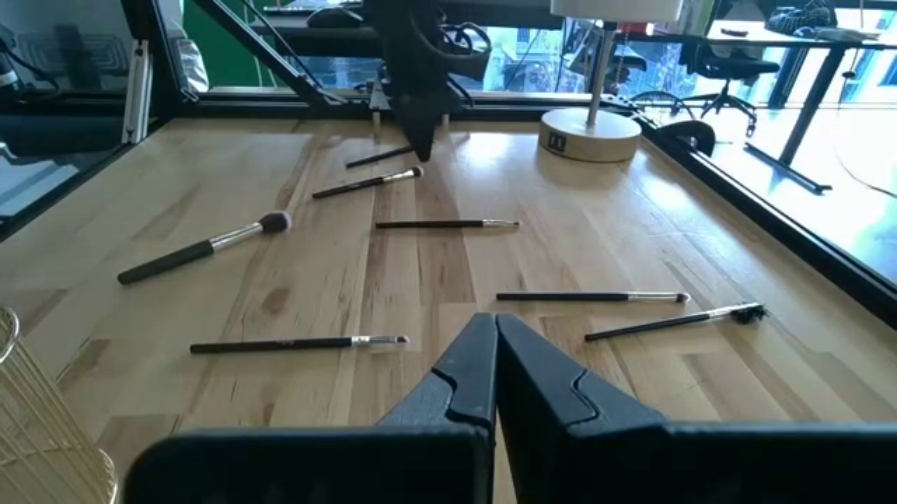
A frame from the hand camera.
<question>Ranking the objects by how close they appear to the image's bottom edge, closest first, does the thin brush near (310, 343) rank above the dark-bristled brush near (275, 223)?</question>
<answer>Yes.</answer>
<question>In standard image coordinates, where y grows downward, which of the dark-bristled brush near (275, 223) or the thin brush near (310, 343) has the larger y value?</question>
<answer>The thin brush.</answer>
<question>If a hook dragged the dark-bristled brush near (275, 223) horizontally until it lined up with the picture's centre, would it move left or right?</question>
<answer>Right.</answer>
